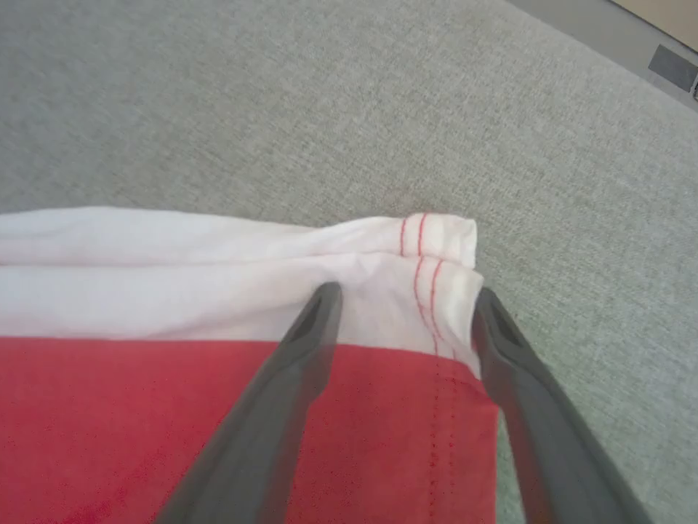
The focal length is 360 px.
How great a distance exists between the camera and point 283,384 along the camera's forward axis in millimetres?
75

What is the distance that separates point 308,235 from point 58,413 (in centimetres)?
8.8

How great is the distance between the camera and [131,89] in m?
0.13

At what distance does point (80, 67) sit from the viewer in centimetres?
13.5

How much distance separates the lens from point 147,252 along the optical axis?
0.387 feet

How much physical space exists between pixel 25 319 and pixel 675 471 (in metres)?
0.20

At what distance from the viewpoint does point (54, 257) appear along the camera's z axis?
0.12 meters

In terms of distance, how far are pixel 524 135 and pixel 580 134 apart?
0.071ft

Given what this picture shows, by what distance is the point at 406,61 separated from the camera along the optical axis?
13.1cm

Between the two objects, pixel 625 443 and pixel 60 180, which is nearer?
pixel 625 443

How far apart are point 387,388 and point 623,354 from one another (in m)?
0.08

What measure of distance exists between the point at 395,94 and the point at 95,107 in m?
0.10

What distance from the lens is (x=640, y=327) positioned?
0.11m

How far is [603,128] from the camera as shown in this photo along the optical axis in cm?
12.1

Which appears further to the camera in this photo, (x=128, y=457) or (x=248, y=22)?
(x=248, y=22)

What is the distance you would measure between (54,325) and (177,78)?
0.292 feet

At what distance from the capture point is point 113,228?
11.9 centimetres

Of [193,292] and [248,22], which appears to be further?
[248,22]

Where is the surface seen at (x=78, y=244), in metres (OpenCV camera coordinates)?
(-0.083, -0.006, 0.119)

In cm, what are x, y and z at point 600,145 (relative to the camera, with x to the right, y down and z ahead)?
(9.2, -4.3, 12.0)

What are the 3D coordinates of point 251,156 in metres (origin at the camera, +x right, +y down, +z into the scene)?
(-0.032, -0.035, 0.124)
